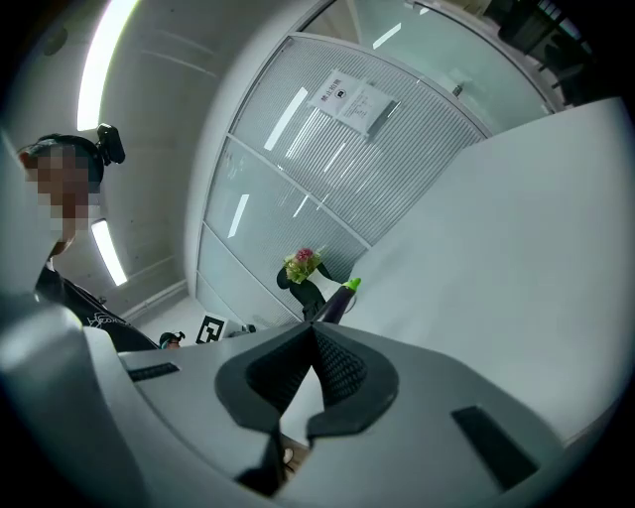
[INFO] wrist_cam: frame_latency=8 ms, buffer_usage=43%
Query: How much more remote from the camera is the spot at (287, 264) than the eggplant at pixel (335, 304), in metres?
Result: 0.324 m.
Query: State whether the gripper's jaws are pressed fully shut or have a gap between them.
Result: The jaws have a gap between them.
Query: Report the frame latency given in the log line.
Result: The frame latency is 8 ms.
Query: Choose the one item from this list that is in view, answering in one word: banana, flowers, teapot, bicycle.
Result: Flowers
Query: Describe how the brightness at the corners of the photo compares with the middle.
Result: The corners fade to black, while the middle is brighter.
